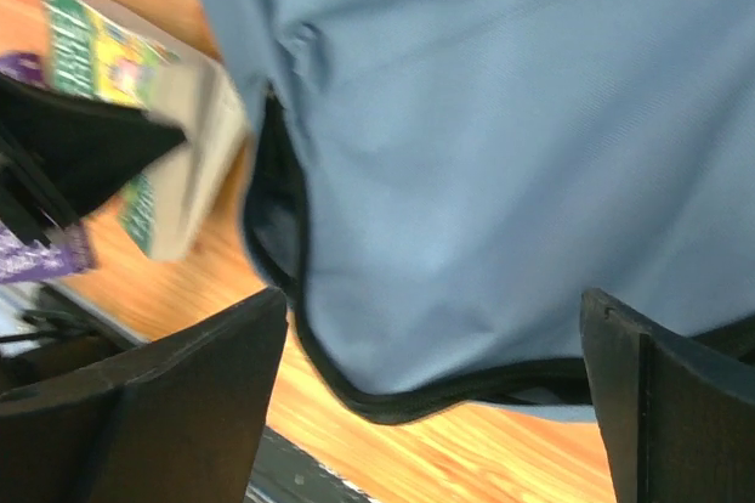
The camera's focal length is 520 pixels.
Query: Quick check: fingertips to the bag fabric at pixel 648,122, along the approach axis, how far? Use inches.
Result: ~2.8 inches.
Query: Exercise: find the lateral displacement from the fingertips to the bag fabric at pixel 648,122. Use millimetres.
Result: Right by 77 millimetres.
